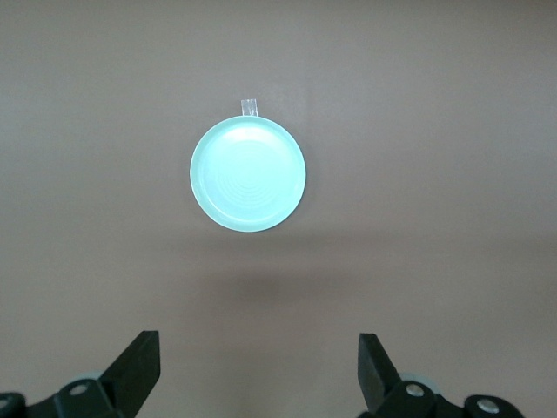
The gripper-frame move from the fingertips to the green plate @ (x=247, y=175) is 2 inches to the left, 3 inches up and 15 inches forward.
